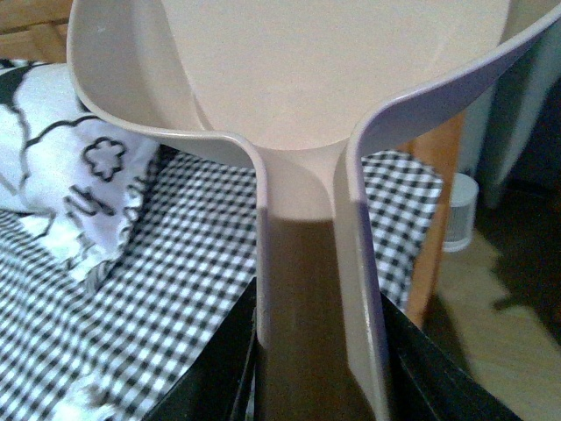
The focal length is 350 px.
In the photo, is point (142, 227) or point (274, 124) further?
point (142, 227)

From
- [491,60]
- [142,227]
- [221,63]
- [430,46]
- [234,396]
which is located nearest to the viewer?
[234,396]

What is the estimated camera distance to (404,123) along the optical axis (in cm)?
10.3

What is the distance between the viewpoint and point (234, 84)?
198mm

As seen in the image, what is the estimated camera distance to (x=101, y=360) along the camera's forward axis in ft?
1.270

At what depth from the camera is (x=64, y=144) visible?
1.570 ft

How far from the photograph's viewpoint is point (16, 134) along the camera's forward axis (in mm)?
495

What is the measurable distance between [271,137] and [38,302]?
462 mm

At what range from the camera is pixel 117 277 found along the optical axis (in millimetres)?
479

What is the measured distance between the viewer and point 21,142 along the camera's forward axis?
0.491 metres

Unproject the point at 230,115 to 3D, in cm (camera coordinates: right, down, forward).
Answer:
(-2.7, -5.6, 19.5)

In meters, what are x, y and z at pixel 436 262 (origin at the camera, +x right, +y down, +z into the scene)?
(0.265, 0.081, 0.591)

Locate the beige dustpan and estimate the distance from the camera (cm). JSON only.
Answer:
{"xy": [307, 79], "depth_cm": 18.4}

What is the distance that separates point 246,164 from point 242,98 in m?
0.091

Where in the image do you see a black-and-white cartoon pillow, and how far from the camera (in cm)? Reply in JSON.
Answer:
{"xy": [70, 167], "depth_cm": 47.1}

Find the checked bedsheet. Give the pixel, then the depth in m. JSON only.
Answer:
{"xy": [175, 289], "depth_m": 0.435}

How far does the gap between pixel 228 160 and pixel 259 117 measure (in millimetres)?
75

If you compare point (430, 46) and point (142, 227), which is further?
point (142, 227)

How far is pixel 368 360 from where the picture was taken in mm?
74

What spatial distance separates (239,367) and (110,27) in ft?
0.665
